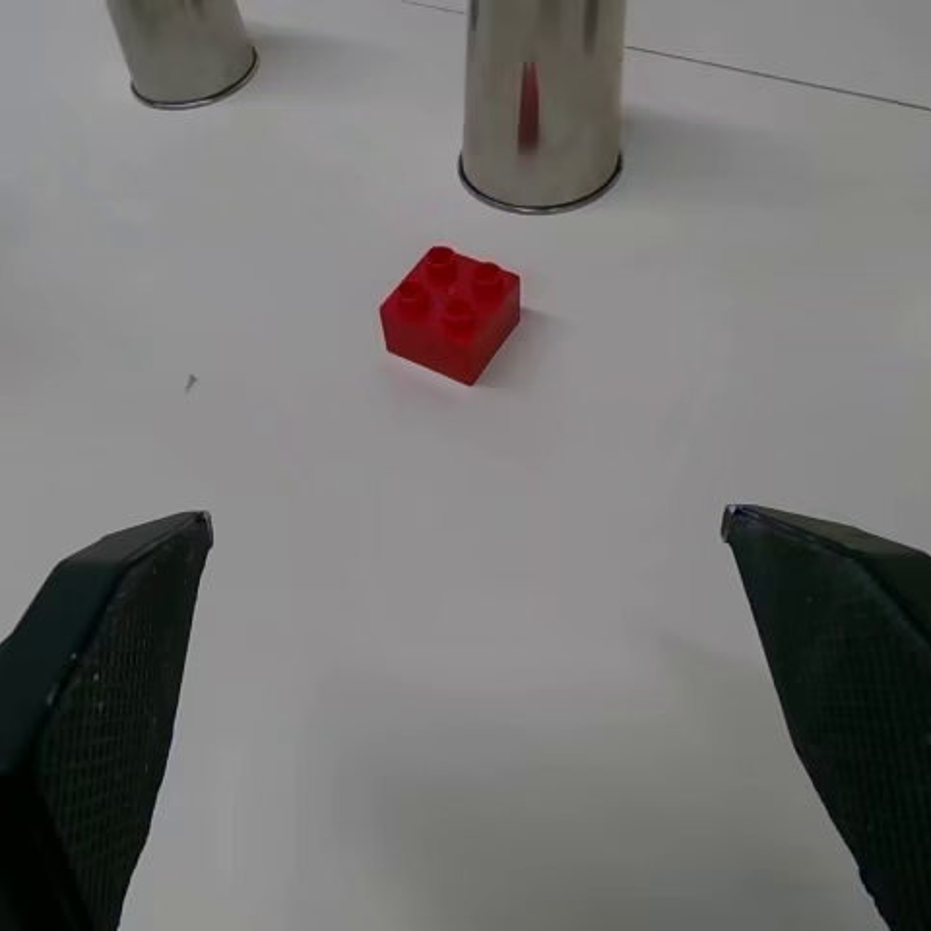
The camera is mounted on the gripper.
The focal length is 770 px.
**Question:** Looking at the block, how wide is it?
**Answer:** I'd say 37 millimetres.

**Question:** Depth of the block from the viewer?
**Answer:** Close to 218 millimetres.

